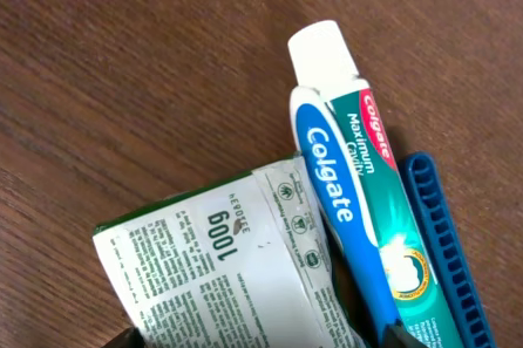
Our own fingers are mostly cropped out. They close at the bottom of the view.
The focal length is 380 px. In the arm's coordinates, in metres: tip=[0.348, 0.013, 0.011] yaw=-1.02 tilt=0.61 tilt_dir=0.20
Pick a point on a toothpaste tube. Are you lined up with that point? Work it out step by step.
Toothpaste tube: at (320, 56)
Where the gripper would land if lowered vertically: (262, 346)
Offset right in the picture ~ 0.017 m
Offset up in the picture ~ 0.080 m
Picture right, in the arm's axes = (cos(yaw), sin(yaw)) = (cos(-1.02), sin(-1.02)) = (0.523, -0.852)
Picture up, in the arm's axes = (-sin(yaw), cos(yaw)) = (0.852, 0.523)
Move = offset right * picture right + offset up * picture up = 0.017 * (0.523, -0.852) + 0.080 * (0.852, 0.523) = (0.077, 0.027) m
Target = tip + move = (0.348, 0.013) + (0.077, 0.027) = (0.425, 0.040) m
Distance to move = sqrt(0.077**2 + 0.027**2) = 0.082 m
Lined up (within 0.02 m)? 0.082 >= 0.02, so no
